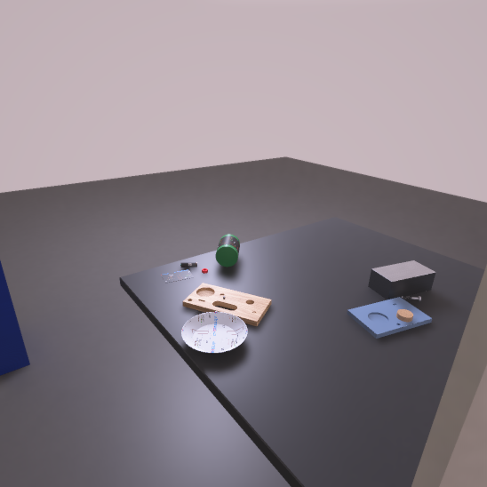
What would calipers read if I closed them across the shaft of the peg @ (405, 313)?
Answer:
about 0.036 m
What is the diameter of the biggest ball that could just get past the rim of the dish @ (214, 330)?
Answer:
about 0.144 m
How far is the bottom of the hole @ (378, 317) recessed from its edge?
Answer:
about 0.005 m
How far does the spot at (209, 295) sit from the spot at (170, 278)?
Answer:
about 0.155 m
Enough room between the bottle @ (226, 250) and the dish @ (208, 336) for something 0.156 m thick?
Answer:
yep
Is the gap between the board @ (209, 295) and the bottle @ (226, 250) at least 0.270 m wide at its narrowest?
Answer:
nope
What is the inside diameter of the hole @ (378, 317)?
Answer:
about 0.048 m
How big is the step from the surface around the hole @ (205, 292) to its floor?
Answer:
about 0.009 m
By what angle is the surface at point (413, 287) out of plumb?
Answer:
about 0°
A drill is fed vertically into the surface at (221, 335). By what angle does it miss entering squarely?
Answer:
about 0°
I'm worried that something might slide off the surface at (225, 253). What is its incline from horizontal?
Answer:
about 90°
